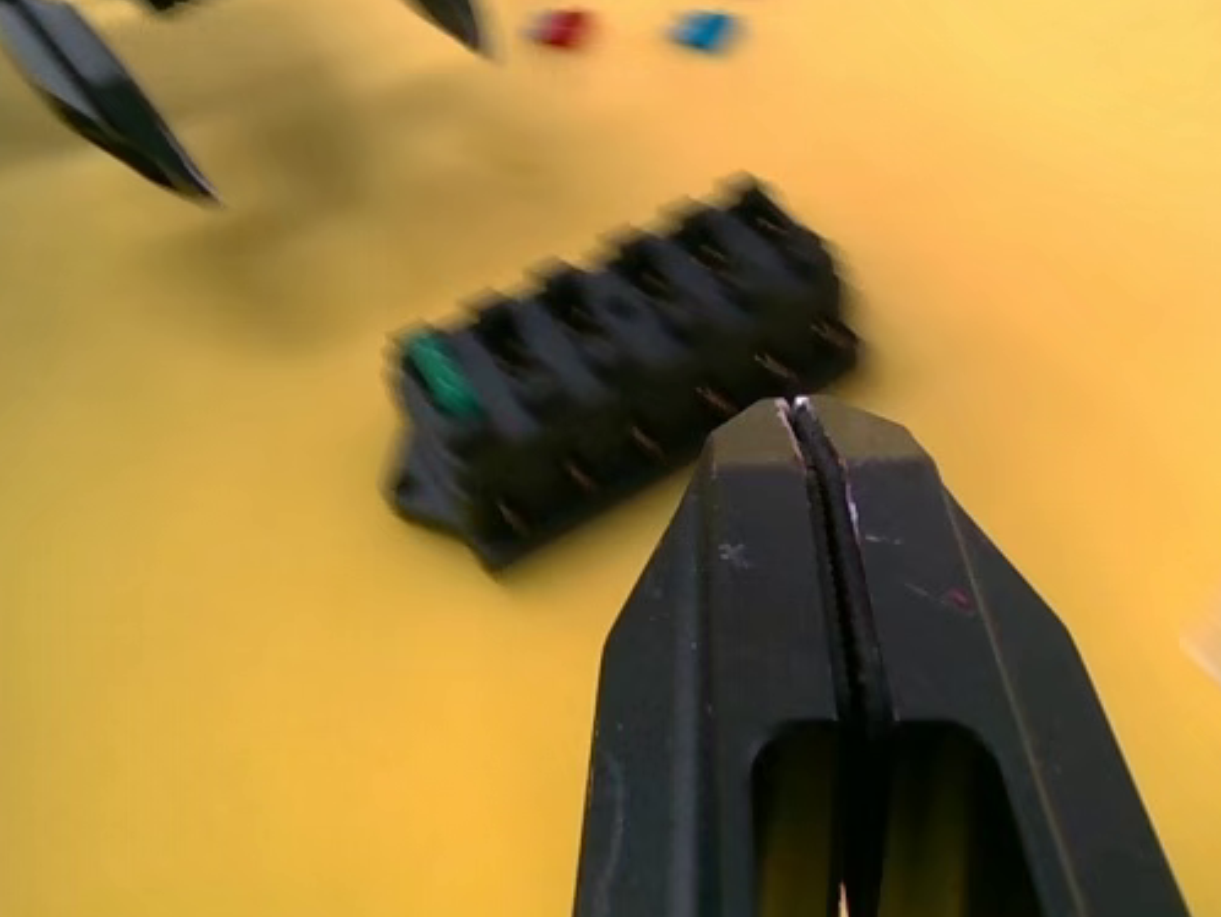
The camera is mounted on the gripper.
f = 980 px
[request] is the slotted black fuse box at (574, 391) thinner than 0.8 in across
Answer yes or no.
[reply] No.
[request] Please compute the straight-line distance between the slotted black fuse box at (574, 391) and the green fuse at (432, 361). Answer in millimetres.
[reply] Just about 28 mm.
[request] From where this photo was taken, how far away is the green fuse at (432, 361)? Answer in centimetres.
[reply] Somewhere near 18.4 cm.
